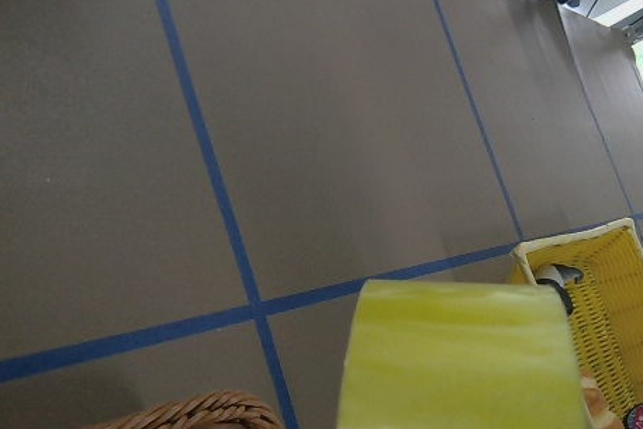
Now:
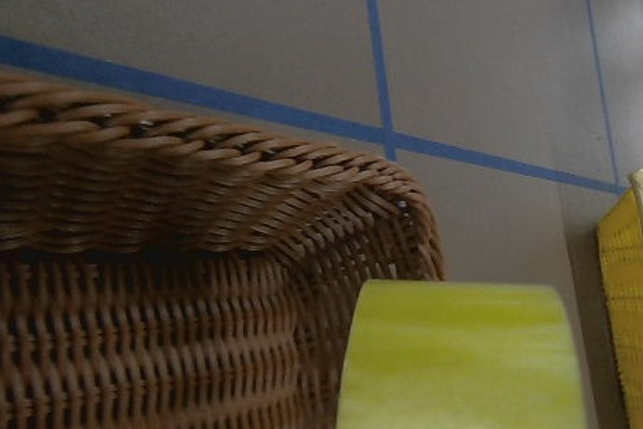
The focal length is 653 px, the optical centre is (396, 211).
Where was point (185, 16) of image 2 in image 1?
[23, 294]
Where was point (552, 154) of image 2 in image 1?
[442, 242]
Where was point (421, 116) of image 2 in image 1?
[289, 272]
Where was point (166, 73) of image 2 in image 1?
[13, 356]
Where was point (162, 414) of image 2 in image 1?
out of view
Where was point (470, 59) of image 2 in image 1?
[335, 192]
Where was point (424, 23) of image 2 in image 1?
[278, 181]
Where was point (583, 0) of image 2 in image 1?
[455, 74]
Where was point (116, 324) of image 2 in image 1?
out of view
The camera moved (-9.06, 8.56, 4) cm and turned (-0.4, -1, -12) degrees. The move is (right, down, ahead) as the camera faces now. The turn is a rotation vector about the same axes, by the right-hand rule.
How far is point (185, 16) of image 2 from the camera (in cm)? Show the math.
In image 1: (23, 294)
Lens distortion: small
Without the rotation = (23, 294) rotated by (0.4, 1, 12) degrees = (30, 211)
Disparity in y = 211 - 16 = 195 px
Pixels from centre = 211 - 211 = 0 px
Depth = (focal length * move down - pixels from centre * move ahead) / disparity = (653 * 8.56 - 0 * 4) / 195 = (5589.68 - 0) / 195 = 5589.68 / 195 = 28.7 cm
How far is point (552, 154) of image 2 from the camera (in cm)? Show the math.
In image 1: (442, 242)
Lens distortion: small
Without the rotation = (442, 242) rotated by (0.4, 1, 12) degrees = (446, 248)
Disparity in x = 446 - 552 = -106 px
Pixels from centre = 446 - 396 = 50 px
Depth = (focal length * move right - pixels from centre * move ahead) / disparity = (653 * (-9.06) - 50 * 4) / (-106) = (-5916.18 - 200) / (-106) = -6116.18 / (-106) = 57.7 cm
